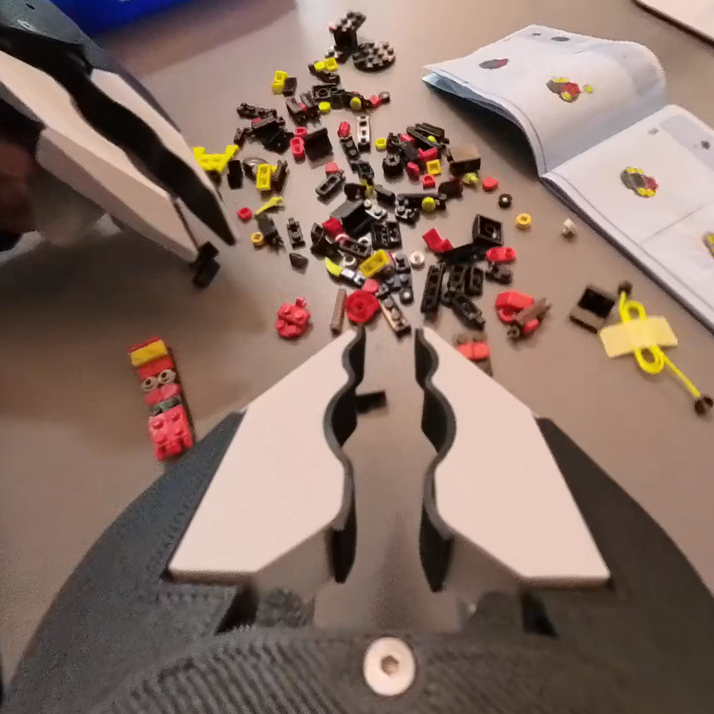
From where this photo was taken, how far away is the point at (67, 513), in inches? 8.1
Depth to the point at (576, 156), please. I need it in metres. 0.253
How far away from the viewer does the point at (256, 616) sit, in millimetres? 64
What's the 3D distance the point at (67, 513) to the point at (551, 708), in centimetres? 22.5
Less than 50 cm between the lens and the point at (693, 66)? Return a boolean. true
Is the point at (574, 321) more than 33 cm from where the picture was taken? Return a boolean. false
